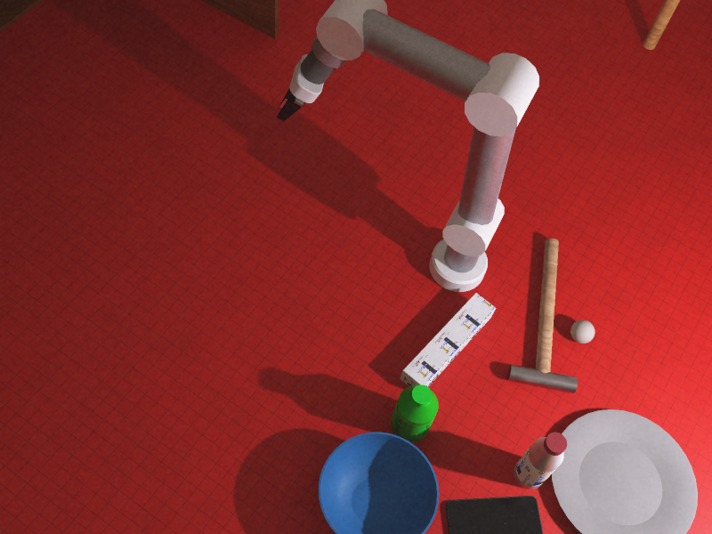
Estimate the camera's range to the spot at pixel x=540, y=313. About 1.43 metres
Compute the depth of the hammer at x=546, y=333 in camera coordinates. About 1.41 metres
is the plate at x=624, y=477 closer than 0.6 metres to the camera No
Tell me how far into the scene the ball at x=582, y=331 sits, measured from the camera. About 1.40 metres
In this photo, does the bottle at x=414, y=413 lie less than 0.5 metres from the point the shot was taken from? No
